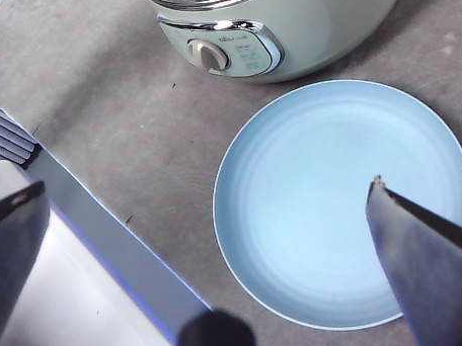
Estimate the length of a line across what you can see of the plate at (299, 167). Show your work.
True size ≈ 20.0 cm
Edge pixels: (258, 301), (417, 100)
Apparent size = √((417 − 258)² + (301 − 100)²) = 256 px
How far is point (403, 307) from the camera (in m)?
0.114
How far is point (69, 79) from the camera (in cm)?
62.7
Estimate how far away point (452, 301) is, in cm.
9.5
